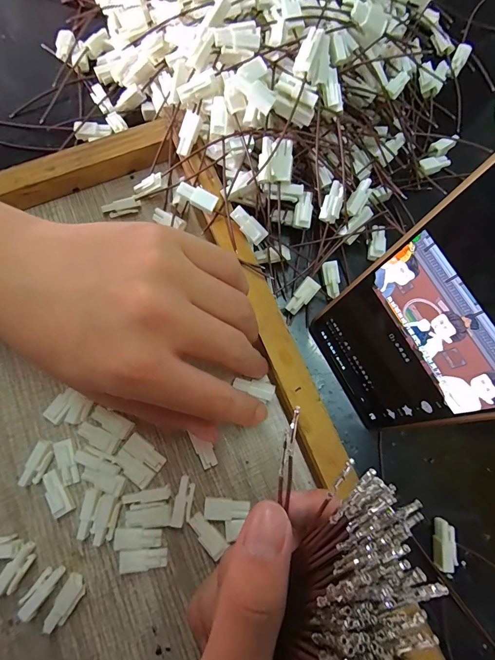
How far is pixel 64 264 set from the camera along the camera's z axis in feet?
0.492

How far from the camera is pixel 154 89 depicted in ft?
0.840

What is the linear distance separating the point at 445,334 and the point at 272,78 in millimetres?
183

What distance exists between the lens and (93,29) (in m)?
0.280

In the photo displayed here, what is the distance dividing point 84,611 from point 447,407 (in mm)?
215

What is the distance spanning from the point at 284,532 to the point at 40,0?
0.445m

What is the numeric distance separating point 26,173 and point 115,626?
0.278 meters

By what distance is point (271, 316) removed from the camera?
0.211m

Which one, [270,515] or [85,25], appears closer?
[270,515]

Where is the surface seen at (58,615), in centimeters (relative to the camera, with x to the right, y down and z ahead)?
(-9.8, 14.8, 18.1)

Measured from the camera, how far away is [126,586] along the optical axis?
192mm

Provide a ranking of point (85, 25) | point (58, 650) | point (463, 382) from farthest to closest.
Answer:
point (85, 25) > point (58, 650) > point (463, 382)

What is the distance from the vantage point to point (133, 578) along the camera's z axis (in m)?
0.193

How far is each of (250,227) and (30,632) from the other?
0.255 meters

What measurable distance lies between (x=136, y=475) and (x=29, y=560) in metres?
0.070

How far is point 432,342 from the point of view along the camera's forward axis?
0.487 ft

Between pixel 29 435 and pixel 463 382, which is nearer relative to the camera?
pixel 463 382

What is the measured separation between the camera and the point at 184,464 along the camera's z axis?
208mm

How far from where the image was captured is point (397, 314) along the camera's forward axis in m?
0.159

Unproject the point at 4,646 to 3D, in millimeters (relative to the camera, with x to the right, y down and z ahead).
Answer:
(-129, 167, 185)

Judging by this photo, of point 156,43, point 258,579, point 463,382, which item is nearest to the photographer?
point 258,579

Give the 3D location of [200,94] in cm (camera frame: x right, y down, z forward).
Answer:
(-2.9, -14.6, 21.6)

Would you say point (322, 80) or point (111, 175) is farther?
point (111, 175)
